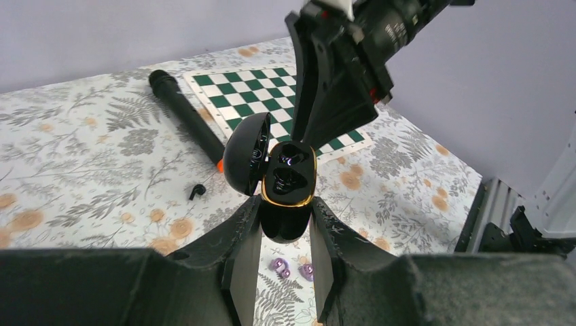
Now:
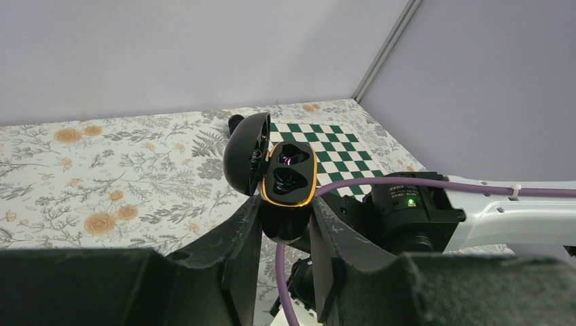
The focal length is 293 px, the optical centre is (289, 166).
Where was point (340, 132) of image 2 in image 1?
[286, 74]
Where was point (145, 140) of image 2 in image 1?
[37, 121]
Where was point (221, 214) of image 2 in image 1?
[160, 195]
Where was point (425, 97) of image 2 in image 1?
hidden
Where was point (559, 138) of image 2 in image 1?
[510, 45]
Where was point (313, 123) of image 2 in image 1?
[253, 68]
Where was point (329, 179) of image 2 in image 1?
[283, 129]
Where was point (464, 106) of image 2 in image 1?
hidden
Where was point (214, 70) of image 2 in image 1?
[113, 15]
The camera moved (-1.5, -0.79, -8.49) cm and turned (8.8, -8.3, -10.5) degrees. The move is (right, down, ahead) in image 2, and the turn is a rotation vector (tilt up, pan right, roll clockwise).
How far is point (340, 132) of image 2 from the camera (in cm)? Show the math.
Match in image 1: (286, 74)
Lens distortion: small
Without the rotation = (286, 74) rotated by (-8.8, 8.3, 10.5) degrees = (340, 125)
Shift in y = 125 - 132 = -7 px, too small to triangulate
Depth ≈ 88.1 cm
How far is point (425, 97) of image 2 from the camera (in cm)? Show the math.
Match in image 1: hidden, so can't triangulate
Depth ≈ 90.4 cm
